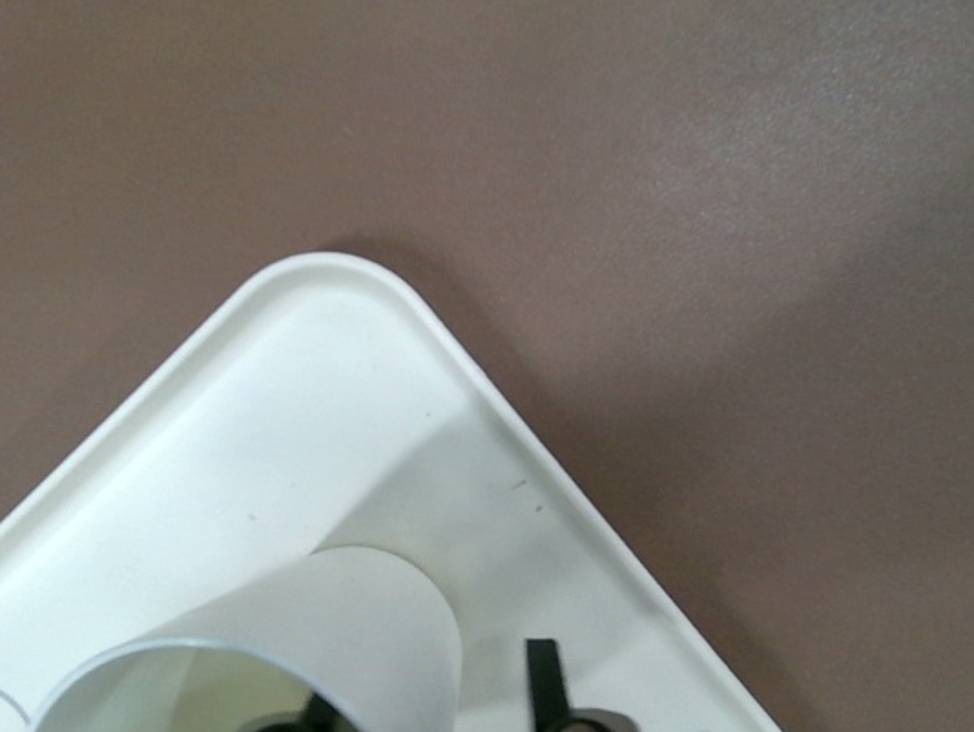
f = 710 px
Input: Say whether the tray at pixel (269, 417) is less than 110 millimeters from the pincer tips. Return JSON.
Output: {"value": true}
